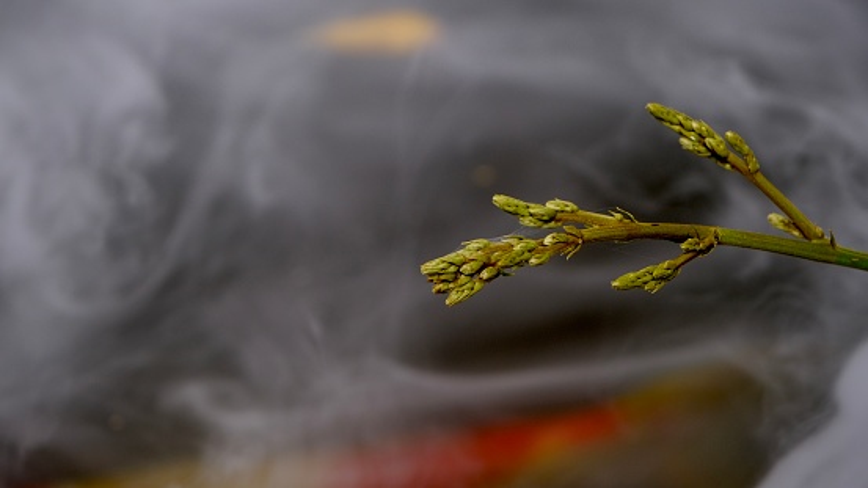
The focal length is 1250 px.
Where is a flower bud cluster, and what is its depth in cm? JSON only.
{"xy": [490, 262], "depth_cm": 26.8}
